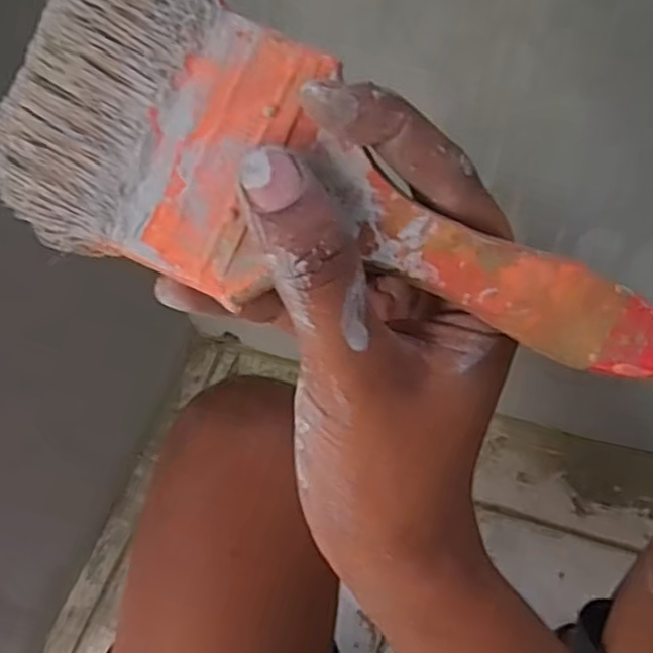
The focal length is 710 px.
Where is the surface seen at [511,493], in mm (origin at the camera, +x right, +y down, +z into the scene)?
(207, 186, 789)

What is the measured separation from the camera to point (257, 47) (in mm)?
175

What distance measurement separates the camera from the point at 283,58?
0.175 meters

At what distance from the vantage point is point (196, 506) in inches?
13.76

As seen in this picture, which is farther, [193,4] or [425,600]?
[425,600]

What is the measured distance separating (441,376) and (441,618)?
0.244 feet

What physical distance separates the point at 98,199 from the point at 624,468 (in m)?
0.707

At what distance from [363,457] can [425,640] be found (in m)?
0.070

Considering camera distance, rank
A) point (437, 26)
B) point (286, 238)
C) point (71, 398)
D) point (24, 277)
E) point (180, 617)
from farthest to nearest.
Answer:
point (71, 398)
point (24, 277)
point (437, 26)
point (180, 617)
point (286, 238)

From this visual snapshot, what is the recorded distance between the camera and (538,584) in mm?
725

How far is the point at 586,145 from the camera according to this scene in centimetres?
48.8

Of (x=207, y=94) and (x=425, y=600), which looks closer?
(x=207, y=94)

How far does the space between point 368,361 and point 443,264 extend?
1.23 inches

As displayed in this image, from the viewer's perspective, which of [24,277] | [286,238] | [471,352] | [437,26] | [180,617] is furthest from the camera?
[24,277]

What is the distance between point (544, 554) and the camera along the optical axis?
2.437 feet

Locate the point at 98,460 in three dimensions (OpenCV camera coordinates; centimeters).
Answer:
(-23.2, 13.6, 72.5)

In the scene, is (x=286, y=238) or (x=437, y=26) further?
(x=437, y=26)

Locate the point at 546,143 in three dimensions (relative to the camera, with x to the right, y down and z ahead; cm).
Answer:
(15.5, -12.9, 49.3)

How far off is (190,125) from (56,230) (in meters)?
0.043

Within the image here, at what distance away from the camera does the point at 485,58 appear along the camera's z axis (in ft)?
1.448

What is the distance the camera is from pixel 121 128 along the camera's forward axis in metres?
0.174

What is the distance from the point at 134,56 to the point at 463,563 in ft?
0.530

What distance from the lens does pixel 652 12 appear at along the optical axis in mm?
409
